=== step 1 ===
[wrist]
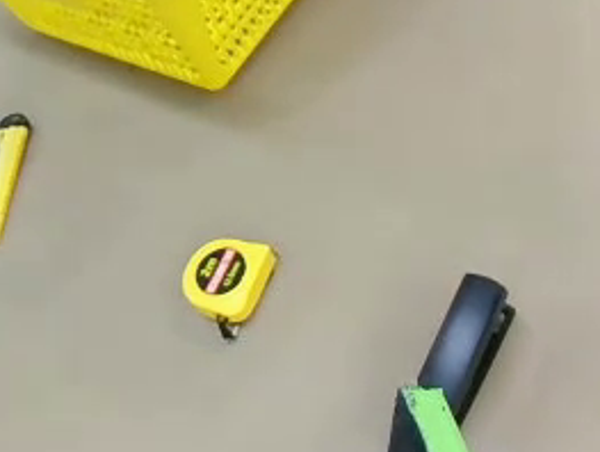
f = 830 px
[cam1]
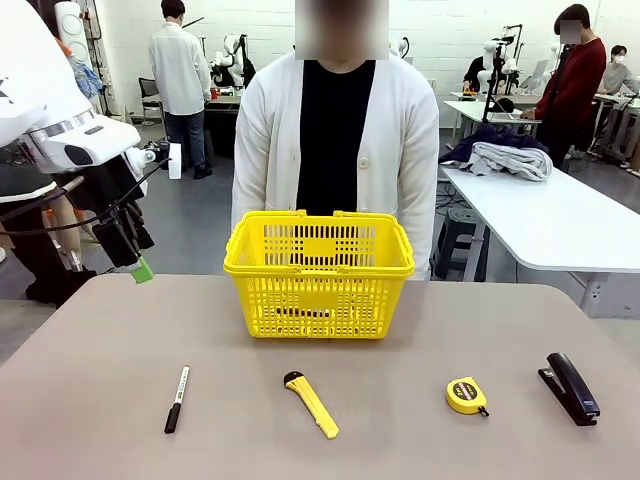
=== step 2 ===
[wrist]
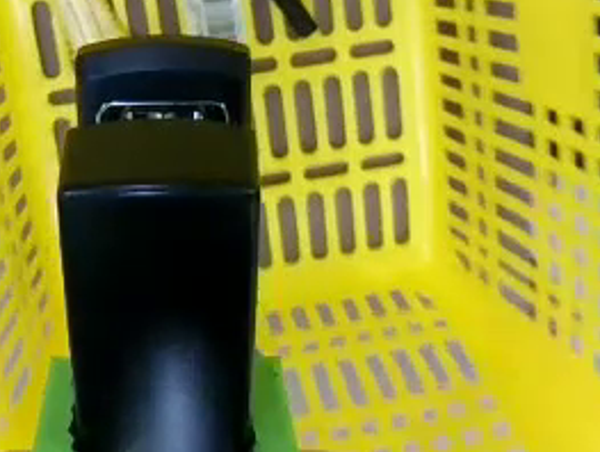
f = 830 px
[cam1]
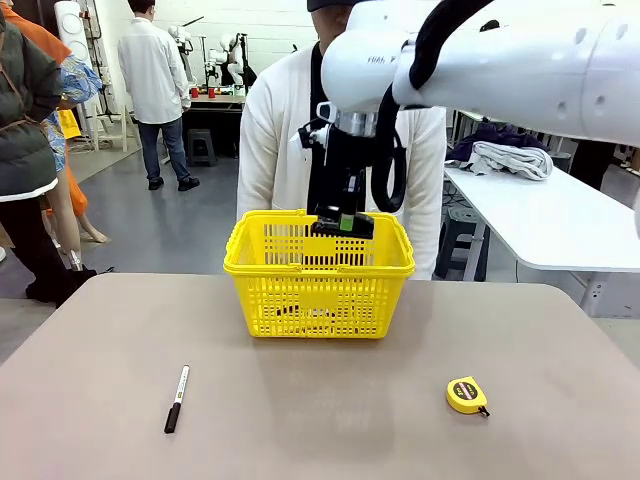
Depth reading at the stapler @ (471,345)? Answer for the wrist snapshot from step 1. Depth: 48 cm.
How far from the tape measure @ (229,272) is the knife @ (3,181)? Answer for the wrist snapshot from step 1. Approximately 29 cm.
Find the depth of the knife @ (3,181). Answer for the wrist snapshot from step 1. Close to 75 cm.
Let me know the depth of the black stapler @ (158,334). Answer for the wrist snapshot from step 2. The camera is 12 cm from the black stapler @ (158,334).
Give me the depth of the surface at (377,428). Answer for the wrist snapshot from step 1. The surface at (377,428) sits about 54 cm away.
